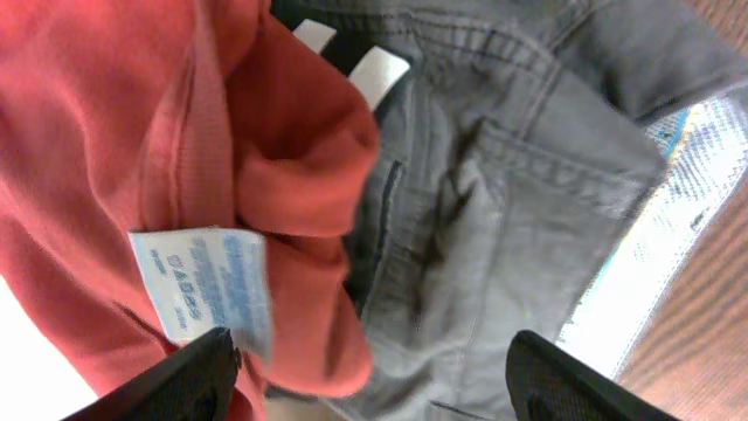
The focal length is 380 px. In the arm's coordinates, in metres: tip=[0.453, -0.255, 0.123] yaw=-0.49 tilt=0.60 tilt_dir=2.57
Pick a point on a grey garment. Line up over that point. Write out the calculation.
Grey garment: pixel (518, 171)
Spot straight below the gripper: (469, 247)
Offset right in the picture: about 0.015 m
Offset up in the picture: about 0.034 m
Picture right, in the arm's axes = (cos(yaw), sin(yaw)) = (cos(-0.49), sin(-0.49)) = (0.882, -0.471)
Picture up, in the arm's axes = (-sin(yaw), cos(yaw)) = (0.471, 0.882)
Move = offset right * picture right + offset up * picture up = 0.015 * (0.882, -0.471) + 0.034 * (0.471, 0.882) = (0.029, 0.023) m
Goal = tip + move = (0.453, -0.255) + (0.029, 0.023) = (0.482, -0.232) m
Distance to move = sqrt(0.029^2 + 0.023^2) = 0.037 m
Lined up before moving (within 0.02 m)? 0.037 >= 0.02, so no
